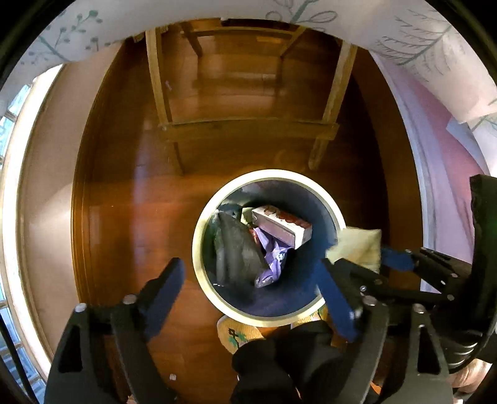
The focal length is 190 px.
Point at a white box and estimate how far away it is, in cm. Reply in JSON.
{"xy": [282, 225], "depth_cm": 35.4}
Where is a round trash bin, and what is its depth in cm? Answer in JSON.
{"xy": [283, 302], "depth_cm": 30.9}
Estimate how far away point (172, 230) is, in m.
0.475
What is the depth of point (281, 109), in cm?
55.2
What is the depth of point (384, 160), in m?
0.431
